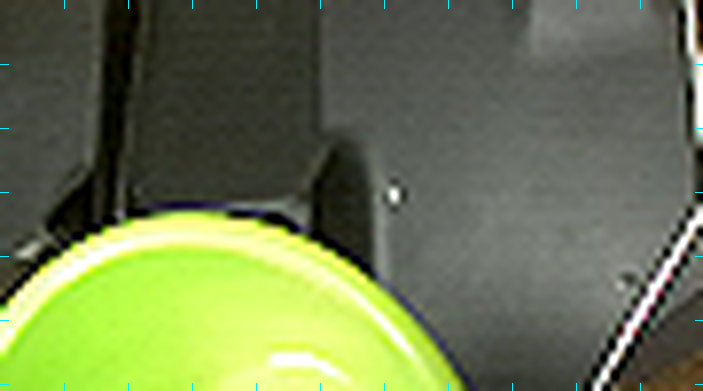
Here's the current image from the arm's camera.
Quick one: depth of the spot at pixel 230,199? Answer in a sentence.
The spot at pixel 230,199 sits about 20.5 inches away.

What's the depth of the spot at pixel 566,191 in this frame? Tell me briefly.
15.9 inches or so.

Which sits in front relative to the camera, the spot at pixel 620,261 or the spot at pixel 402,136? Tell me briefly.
the spot at pixel 620,261

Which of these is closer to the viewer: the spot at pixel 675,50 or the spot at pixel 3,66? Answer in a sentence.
It's the spot at pixel 675,50.

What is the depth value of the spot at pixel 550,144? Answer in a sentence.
It's roughly 16.3 inches from the lens.

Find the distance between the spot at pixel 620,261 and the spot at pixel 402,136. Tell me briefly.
Best guess: 5.9 inches.

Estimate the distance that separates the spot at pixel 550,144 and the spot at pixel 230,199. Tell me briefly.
approx 9.2 inches

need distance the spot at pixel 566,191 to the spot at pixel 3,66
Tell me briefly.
roughly 18.7 inches

